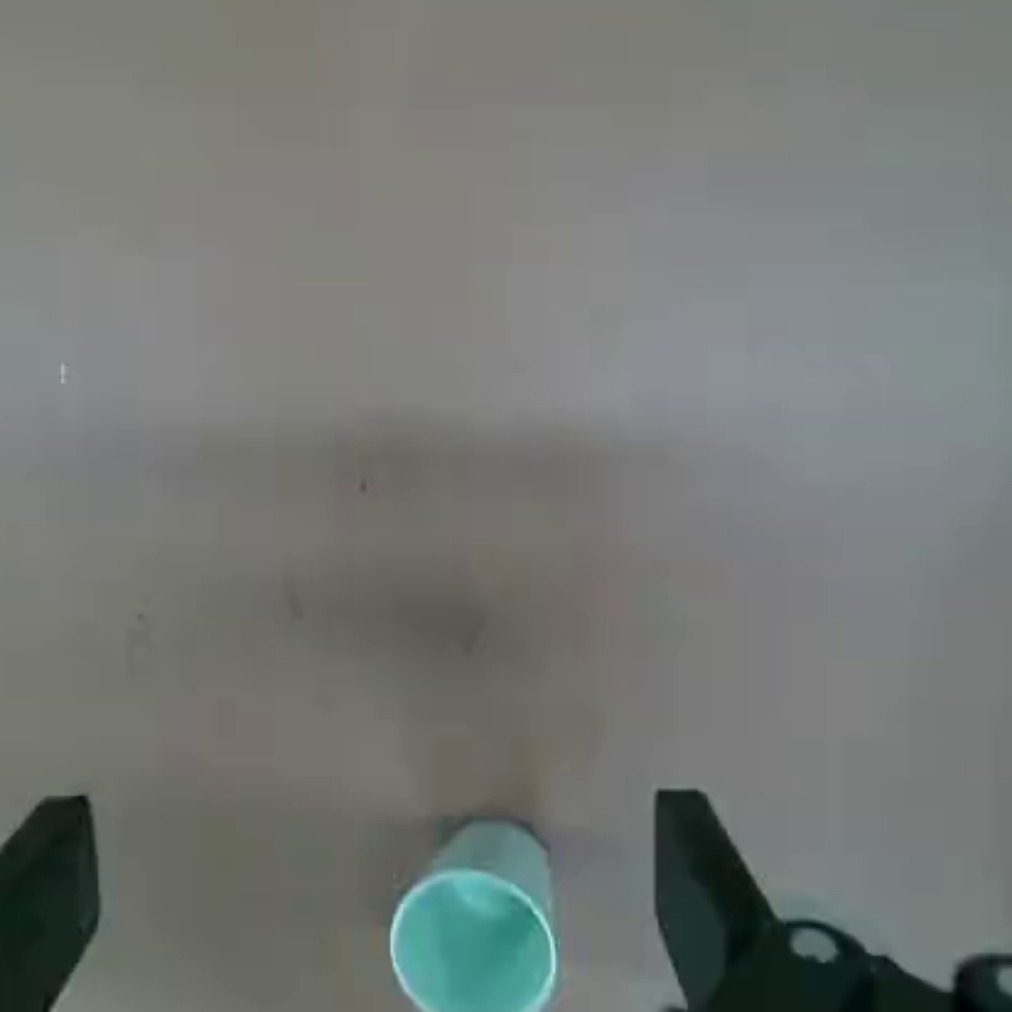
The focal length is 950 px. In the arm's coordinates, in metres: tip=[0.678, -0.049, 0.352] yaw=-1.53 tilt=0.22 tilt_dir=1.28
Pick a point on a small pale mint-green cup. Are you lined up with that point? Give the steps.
Small pale mint-green cup: pixel (472, 946)
Going straight down, the gripper lands at: (558, 538)
Offset right in the picture ≈ -0.040 m
Offset up in the picture ≈ -0.207 m
Picture right, in the arm's axes = (cos(yaw), sin(yaw)) = (cos(-1.53), sin(-1.53)) = (0.041, -0.999)
Picture up, in the arm's axes = (-sin(yaw), cos(yaw)) = (0.999, 0.041)
Move = offset right · picture right + offset up · picture up = -0.040 · (0.041, -0.999) + (-0.207) · (0.999, 0.041) = (-0.208, 0.031) m
Goal = tip + move = (0.678, -0.049) + (-0.208, 0.031) = (0.470, -0.018) m
Length of the move = √((-0.208)² + 0.031²) = 0.210 m
Lined up (within 0.02 m)? 0.210 ≥ 0.02, so no
